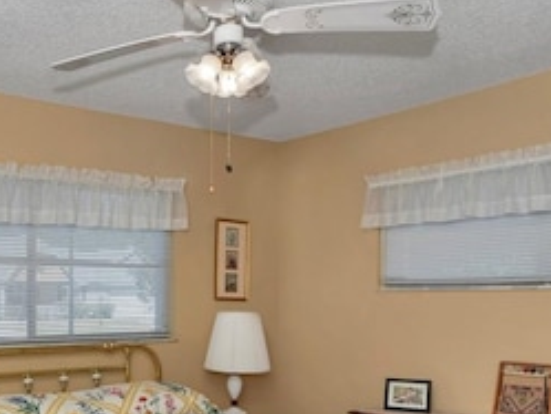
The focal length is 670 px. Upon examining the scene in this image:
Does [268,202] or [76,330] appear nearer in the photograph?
[76,330]

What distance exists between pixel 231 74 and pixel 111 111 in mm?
2101

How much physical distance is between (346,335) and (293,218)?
95cm

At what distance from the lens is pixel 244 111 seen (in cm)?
440

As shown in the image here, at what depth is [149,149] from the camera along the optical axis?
444cm

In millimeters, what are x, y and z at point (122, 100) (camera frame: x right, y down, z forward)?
(-916, -623, 4014)

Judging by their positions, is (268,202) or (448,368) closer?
(448,368)

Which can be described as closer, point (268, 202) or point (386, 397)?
point (386, 397)

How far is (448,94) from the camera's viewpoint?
13.8 feet

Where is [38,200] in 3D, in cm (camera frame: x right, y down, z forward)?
(-138, -5, 380)

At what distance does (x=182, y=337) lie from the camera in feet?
14.7

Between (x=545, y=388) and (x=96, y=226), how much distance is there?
2.62 metres

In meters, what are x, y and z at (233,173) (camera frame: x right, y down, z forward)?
(-0.32, -0.23, 4.92)

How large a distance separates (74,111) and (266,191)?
1604 millimetres

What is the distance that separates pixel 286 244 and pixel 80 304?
5.52 feet

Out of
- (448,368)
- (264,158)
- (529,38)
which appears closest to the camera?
(529,38)

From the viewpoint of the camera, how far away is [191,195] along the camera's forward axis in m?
4.65

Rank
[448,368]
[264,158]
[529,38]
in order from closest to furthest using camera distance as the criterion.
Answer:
[529,38] → [448,368] → [264,158]

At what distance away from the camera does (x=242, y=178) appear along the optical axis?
496cm

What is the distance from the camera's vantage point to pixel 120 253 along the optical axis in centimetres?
424

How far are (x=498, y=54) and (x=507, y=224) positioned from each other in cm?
95

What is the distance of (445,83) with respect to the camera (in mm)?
3989

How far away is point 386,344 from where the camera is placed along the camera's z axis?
438 cm
